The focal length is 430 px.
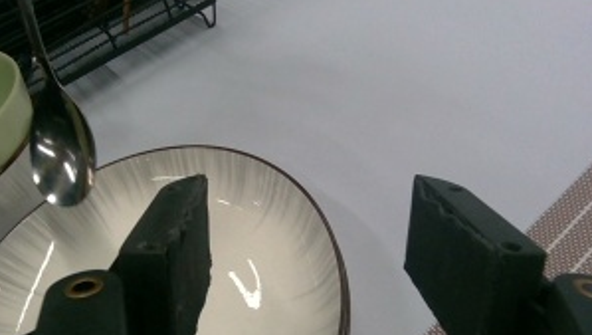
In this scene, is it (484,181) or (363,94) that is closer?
(484,181)

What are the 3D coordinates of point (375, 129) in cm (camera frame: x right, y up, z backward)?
(5.0, 2.4, -28.0)

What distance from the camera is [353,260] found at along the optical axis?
218mm

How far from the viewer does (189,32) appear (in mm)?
410

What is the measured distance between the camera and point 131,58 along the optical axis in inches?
15.62

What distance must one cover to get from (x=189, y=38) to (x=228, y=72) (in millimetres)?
79

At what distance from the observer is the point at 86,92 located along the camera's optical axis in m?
0.371

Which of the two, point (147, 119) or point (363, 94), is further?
point (147, 119)

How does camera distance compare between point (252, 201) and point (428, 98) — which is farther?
point (428, 98)

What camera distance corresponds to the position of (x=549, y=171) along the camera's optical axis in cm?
23.6

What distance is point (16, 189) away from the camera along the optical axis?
223 millimetres

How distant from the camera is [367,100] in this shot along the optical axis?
0.300 m

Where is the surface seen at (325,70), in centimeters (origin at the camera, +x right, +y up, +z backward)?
(2.2, 7.4, -33.2)

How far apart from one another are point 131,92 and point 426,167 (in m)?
0.248

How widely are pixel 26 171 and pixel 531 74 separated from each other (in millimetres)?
314

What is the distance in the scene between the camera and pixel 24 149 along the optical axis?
0.740 ft

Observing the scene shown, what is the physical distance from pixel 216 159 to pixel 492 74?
19.5 cm
